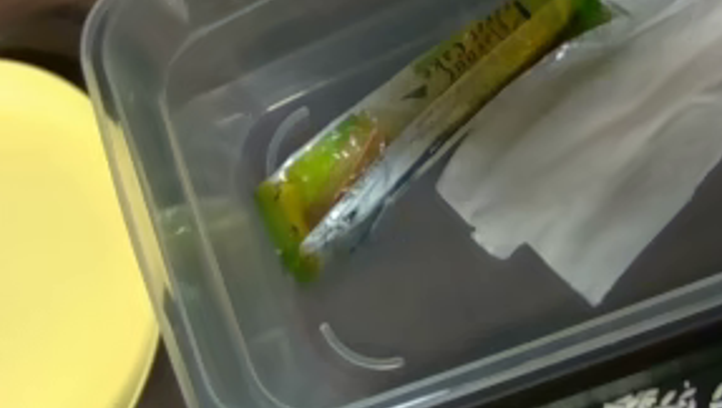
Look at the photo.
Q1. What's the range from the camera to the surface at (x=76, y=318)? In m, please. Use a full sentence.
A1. From the viewpoint of this photo, the surface at (x=76, y=318) is 0.303 m away.

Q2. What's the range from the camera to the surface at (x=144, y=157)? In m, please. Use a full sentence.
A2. From the viewpoint of this photo, the surface at (x=144, y=157) is 0.216 m away.

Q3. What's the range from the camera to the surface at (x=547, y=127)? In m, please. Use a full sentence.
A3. From the viewpoint of this photo, the surface at (x=547, y=127) is 0.268 m away.

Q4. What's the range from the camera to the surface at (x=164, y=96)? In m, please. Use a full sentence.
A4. From the viewpoint of this photo, the surface at (x=164, y=96) is 0.233 m away.

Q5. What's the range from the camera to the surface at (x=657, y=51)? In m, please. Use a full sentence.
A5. From the viewpoint of this photo, the surface at (x=657, y=51) is 0.271 m away.

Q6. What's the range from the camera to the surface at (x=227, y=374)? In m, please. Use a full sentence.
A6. From the viewpoint of this photo, the surface at (x=227, y=374) is 0.206 m away.

